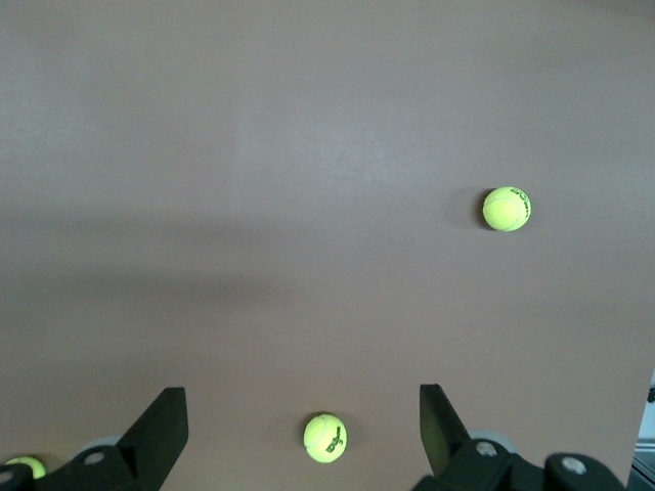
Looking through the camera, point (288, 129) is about 56.8 cm away.
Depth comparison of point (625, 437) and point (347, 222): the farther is point (625, 437).
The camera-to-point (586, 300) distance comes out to 66.2 cm.
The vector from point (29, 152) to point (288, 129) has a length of 35.7 cm.
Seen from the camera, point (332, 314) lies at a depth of 62.3 cm.
